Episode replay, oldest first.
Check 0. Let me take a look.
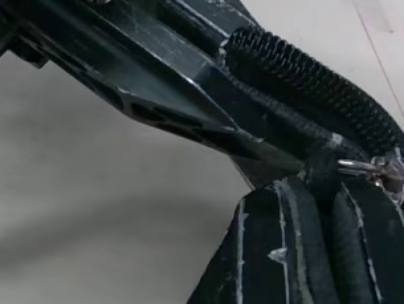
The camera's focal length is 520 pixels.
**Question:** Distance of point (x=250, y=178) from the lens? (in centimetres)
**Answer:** 11.2 cm

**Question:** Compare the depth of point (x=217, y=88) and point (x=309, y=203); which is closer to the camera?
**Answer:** point (x=309, y=203)

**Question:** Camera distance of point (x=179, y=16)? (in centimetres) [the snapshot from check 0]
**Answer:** 11.0 cm

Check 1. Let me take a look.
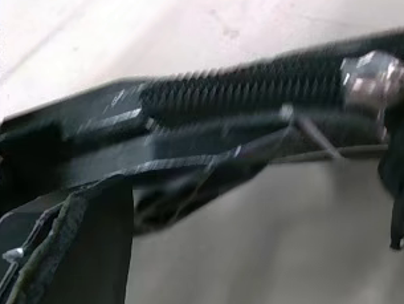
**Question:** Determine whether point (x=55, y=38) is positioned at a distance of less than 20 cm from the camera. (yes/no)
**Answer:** no

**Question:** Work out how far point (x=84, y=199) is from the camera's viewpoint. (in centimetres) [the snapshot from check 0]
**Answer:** 18.6 cm

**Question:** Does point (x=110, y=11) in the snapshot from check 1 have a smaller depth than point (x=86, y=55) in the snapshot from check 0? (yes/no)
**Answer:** no

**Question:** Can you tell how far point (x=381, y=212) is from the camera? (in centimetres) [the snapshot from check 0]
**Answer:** 7.6 cm

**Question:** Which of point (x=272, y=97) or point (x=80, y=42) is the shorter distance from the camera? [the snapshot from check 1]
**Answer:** point (x=272, y=97)

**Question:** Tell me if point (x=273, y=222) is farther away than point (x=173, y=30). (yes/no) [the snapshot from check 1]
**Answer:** no

